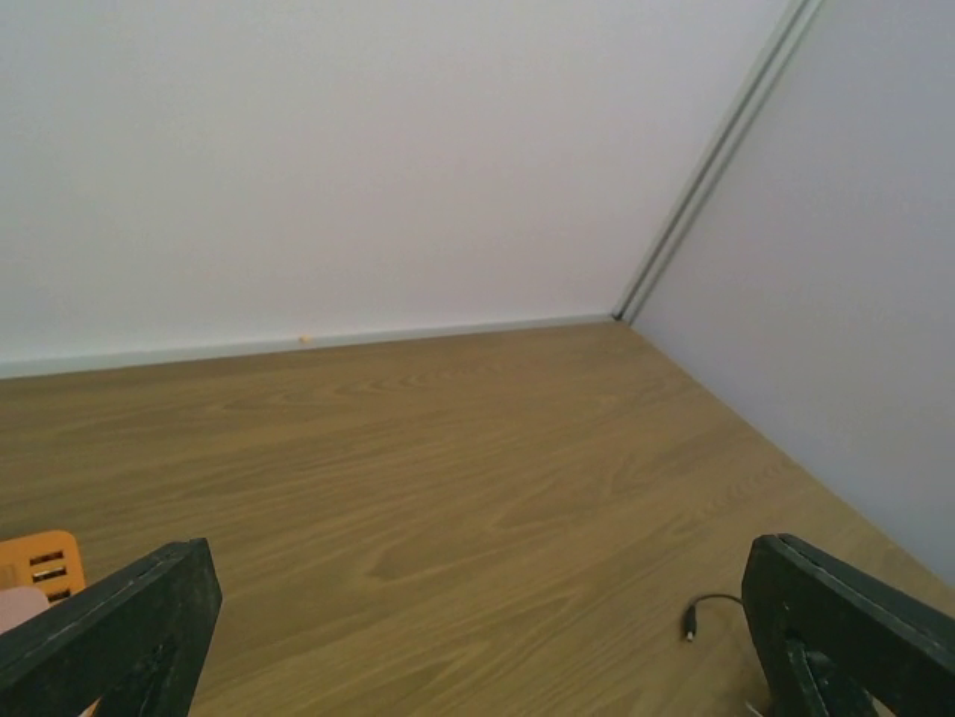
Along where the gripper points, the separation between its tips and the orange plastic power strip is 13.5 centimetres.
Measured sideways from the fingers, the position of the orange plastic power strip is 20.6 centimetres left.
